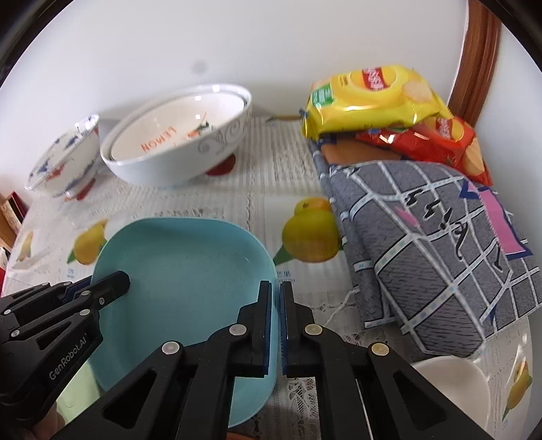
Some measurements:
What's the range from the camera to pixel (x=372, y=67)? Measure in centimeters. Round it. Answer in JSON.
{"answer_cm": 27}
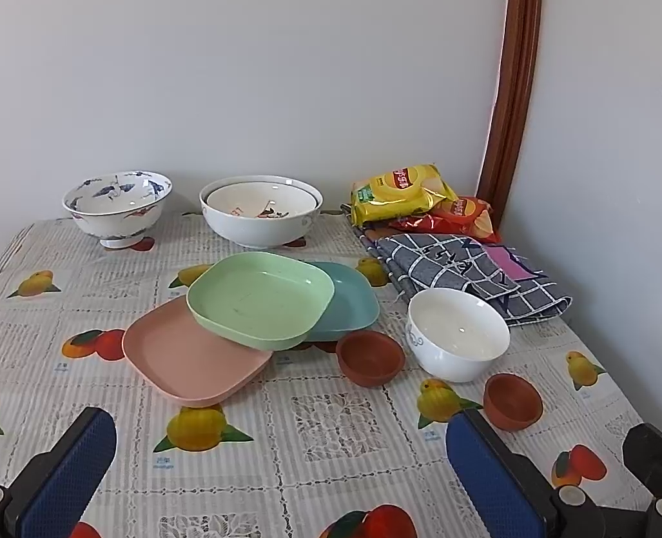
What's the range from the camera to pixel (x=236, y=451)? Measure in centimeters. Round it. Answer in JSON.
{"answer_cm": 31}
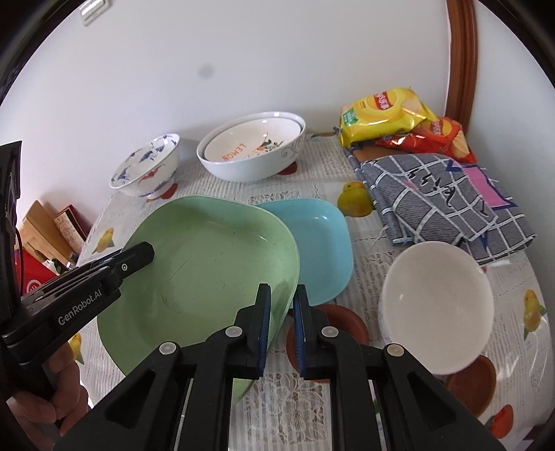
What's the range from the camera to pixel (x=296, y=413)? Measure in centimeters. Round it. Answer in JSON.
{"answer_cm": 15}
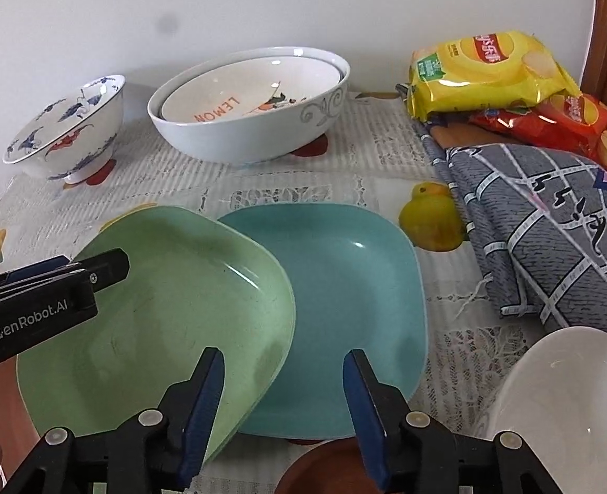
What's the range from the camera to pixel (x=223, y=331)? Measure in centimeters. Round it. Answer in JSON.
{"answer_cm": 15}
